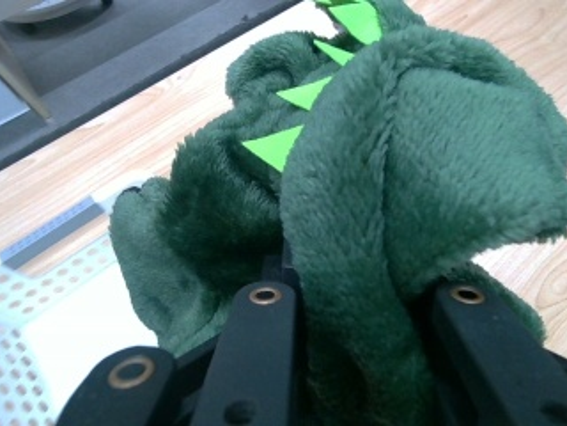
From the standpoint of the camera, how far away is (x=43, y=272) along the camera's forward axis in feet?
1.071

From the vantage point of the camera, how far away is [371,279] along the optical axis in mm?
73

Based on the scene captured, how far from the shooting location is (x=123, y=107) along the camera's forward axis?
475 millimetres

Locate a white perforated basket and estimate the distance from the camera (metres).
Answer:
[9,320], 0.330 metres

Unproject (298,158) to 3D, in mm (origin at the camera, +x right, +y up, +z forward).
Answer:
(3, 11, 78)

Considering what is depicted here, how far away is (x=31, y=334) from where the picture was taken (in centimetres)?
34.1

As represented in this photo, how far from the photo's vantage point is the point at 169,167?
419 millimetres

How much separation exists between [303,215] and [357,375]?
0.116 ft

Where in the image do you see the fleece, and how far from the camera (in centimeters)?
[408,178], 7.4 centimeters

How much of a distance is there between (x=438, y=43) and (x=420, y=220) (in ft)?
0.123

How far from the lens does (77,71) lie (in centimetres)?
145.0

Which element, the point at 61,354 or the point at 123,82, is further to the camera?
the point at 123,82

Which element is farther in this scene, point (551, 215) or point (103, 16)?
point (103, 16)

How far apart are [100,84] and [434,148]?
61.30 inches

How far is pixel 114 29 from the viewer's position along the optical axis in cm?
155.6

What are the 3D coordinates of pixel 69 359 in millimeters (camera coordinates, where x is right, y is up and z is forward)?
(-176, -121, 327)

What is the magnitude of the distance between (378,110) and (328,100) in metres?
0.011

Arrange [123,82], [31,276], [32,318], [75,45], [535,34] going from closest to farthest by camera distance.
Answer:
[31,276] < [32,318] < [535,34] < [123,82] < [75,45]

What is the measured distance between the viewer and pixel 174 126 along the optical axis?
0.448 meters
